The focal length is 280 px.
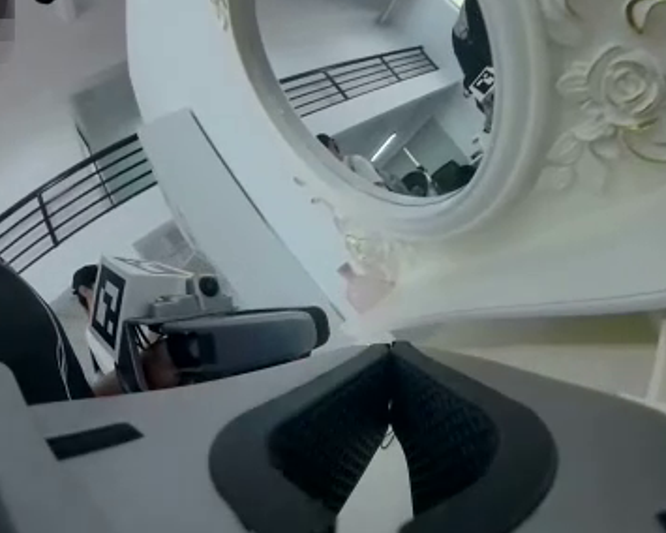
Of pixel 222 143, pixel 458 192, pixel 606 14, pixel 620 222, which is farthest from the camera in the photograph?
pixel 222 143

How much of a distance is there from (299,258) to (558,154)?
1008 millimetres

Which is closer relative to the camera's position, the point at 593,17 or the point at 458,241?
the point at 593,17

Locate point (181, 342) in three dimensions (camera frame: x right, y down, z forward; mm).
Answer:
(-96, 50, 178)

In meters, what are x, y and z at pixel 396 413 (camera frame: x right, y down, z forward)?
(0.023, 0.058, 0.107)

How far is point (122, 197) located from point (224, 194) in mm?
2990

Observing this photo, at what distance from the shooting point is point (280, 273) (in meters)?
1.145

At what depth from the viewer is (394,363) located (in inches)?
4.03

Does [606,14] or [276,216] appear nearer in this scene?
[606,14]

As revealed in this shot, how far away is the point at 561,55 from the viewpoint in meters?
0.142

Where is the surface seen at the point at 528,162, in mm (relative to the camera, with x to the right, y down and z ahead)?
(191, -97, 224)

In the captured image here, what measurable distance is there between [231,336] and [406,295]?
0.386 metres

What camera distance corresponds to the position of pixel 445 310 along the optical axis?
0.333 m

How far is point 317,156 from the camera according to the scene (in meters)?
0.556

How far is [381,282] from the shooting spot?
607mm

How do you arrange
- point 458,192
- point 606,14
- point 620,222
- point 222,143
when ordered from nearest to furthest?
point 606,14, point 620,222, point 458,192, point 222,143

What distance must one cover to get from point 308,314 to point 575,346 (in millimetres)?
277

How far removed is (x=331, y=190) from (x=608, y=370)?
0.503 metres

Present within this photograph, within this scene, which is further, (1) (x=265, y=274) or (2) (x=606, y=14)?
(1) (x=265, y=274)

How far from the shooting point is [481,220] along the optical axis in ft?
1.032

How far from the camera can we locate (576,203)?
8.51 inches

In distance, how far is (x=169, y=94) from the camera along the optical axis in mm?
1279

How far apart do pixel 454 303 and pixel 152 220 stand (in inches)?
142.63
